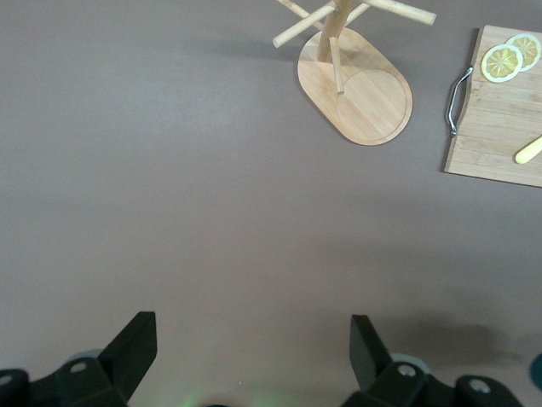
### Which sits in front relative to the camera, the point at (84, 341) or the point at (481, 226)? Answer in JSON.
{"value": "point at (481, 226)"}

### Tell me the distance between the camera and the point at (254, 306). Measure in cm. Round it. Answer in JSON.
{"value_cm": 65}

### What's the z-distance of the point at (332, 396) from the camera, in cm? Round it. Answer in JSON.
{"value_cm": 67}

### I'd like the distance from the camera to the point at (379, 273). Measure in cm. Round it. Answer in JSON.
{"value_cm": 62}

### Depth reading at the point at (234, 229), in cm? Round it. Answer in JSON.
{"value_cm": 62}

### How far does the point at (339, 351) lie from the point of view of this shot, in cm? Round it. Answer in JSON.
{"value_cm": 65}

### What's the as-the-crow-flies distance from the point at (84, 341) to the point at (254, 306), in cm? Round it. Answer in JSON.
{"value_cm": 37}

